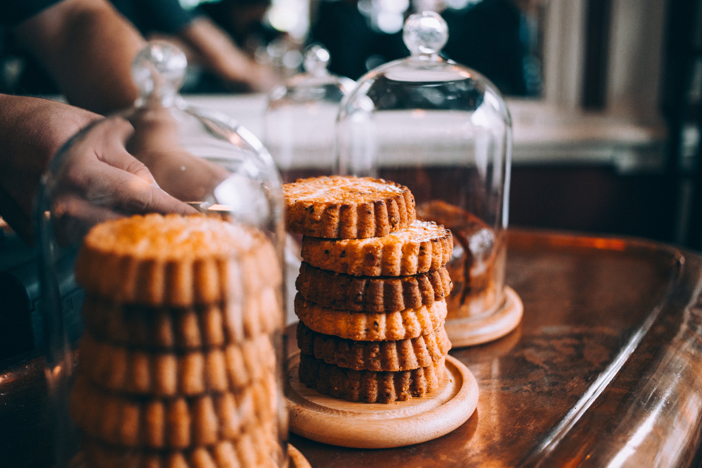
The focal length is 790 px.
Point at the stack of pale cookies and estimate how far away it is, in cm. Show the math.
Location: (368, 290)
Edge pixels: (347, 178), (389, 401)
Size in pixels = sqrt((389 - 347)^2 + (401 - 178)^2) = 227 px
Actual size ≈ 14.8 cm
Depth = focal length * actual size / size in pixels = 790 * 14.8 / 227 = 51.5 cm
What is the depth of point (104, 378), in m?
0.404
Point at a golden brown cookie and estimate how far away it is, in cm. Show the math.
Location: (171, 415)
Edge pixels: (73, 418), (276, 411)
Size in pixels = sqrt((276 - 73)^2 + (418 - 411)^2) = 203 px
Actual size ≈ 10.4 cm
Depth = focal length * actual size / size in pixels = 790 * 10.4 / 203 = 40.5 cm
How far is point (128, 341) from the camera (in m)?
0.399
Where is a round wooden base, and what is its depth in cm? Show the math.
Location: (382, 415)
Edge pixels: (289, 419), (474, 407)
Size in pixels = sqrt((474 - 289)^2 + (419 - 407)^2) = 185 px
Actual size ≈ 11.8 cm
Depth = focal length * actual size / size in pixels = 790 * 11.8 / 185 = 50.4 cm
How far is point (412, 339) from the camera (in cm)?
52.2
